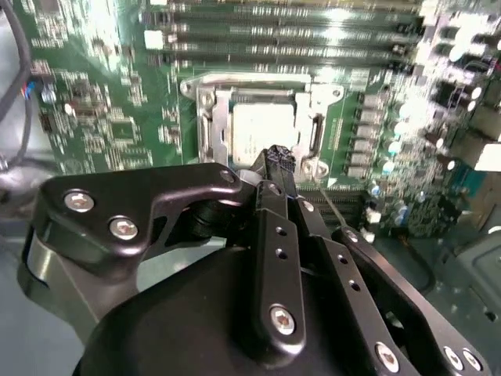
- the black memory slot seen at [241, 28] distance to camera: 6.9 inches.
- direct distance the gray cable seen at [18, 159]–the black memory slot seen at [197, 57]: 4.5 inches.
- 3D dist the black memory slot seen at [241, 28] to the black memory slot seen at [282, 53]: 1.1 inches.
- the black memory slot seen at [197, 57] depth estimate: 7.2 inches.
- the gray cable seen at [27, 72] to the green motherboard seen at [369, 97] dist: 7.9 inches.
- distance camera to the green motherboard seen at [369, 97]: 7.6 inches.
